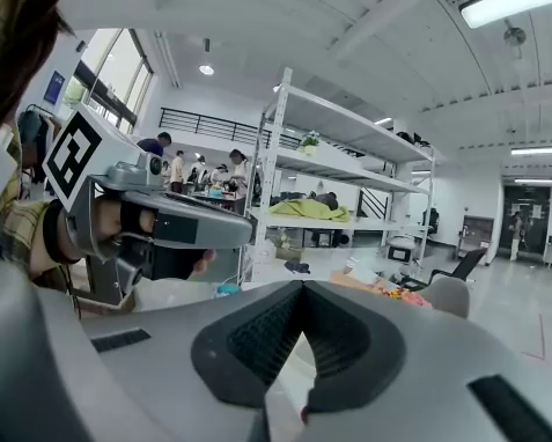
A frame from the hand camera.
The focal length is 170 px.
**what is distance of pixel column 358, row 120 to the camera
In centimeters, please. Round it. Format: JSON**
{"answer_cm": 111}

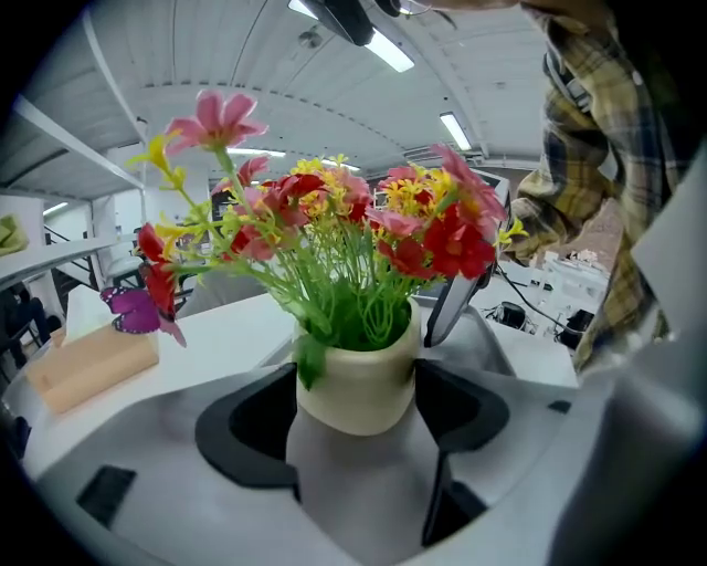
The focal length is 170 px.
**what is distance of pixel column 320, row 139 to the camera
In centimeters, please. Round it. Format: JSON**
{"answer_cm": 300}

